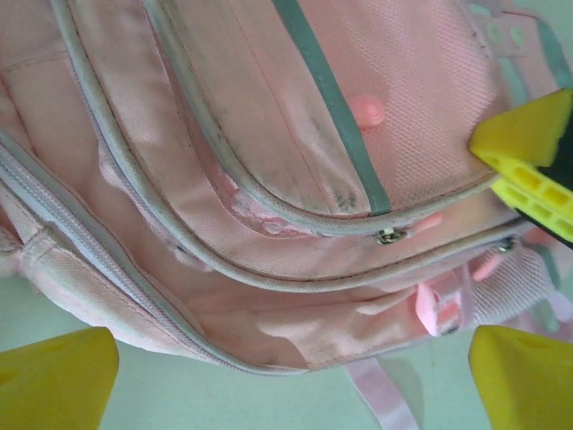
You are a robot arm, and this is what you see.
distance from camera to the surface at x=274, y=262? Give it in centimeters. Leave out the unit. 14.4
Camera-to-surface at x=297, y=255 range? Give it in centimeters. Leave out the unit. 14.7
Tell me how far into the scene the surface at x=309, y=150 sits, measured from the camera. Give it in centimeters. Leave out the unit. 13.0
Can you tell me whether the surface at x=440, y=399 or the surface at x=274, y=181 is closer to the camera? surface at x=274, y=181
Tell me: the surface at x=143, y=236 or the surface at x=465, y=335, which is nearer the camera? surface at x=143, y=236
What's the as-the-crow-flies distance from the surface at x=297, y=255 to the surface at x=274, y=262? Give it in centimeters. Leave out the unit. 1.0
